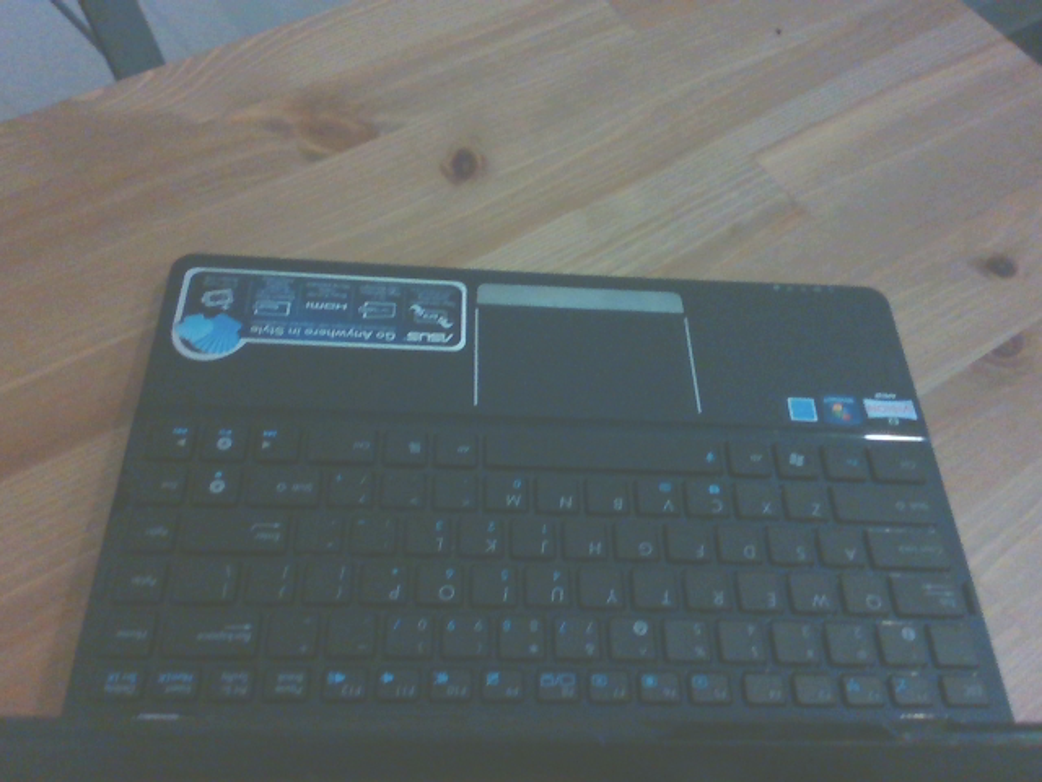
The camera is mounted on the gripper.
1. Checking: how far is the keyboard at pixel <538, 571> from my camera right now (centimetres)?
about 32.3 cm
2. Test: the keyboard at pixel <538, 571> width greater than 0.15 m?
no
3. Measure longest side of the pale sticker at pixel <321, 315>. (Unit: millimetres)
about 107 mm
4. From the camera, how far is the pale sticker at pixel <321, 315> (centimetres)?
about 36.9 cm
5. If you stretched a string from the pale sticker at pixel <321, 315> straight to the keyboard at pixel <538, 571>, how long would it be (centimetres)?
about 12.8 cm
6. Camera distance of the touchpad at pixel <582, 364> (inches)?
about 14.5 in
